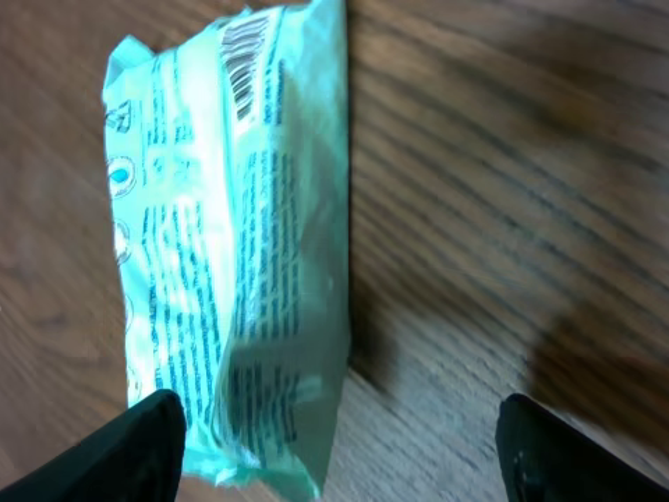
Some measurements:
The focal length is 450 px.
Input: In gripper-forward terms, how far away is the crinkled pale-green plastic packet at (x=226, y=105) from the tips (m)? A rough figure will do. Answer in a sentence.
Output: In the gripper's forward direction, the gap from the tips to the crinkled pale-green plastic packet measures 0.04 meters.
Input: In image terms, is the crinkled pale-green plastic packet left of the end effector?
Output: Yep.
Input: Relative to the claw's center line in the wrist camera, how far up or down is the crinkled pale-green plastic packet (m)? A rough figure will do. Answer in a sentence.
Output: In gripper coordinates, the vertical delta from the gripper's pointing axis to the crinkled pale-green plastic packet is 0.06 meters up.
